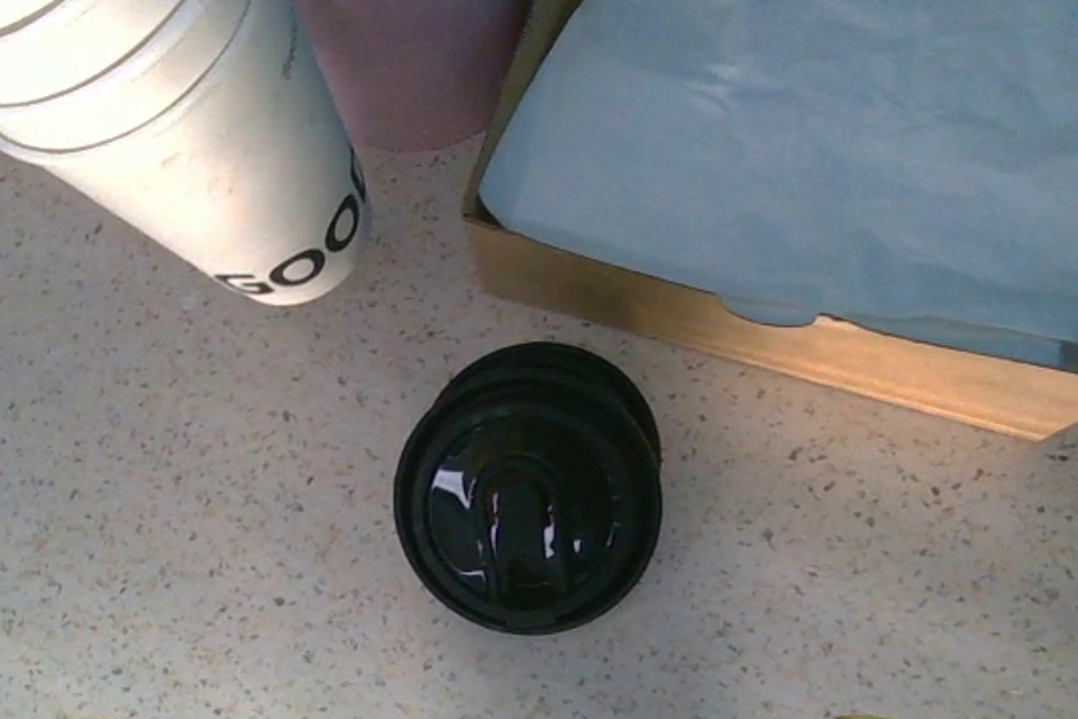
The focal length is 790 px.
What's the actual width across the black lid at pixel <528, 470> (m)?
about 0.086 m
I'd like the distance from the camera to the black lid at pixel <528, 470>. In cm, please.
about 24.5 cm
